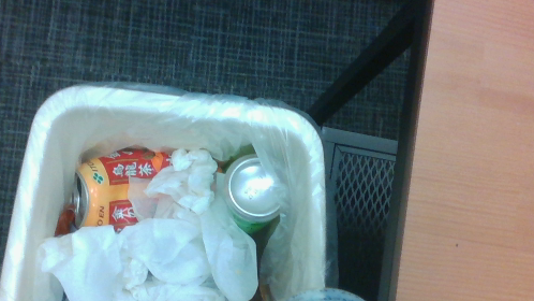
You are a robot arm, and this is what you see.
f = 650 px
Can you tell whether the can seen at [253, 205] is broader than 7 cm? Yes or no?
no

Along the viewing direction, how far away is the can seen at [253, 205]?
55.0 cm

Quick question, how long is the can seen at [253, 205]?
6.2 cm

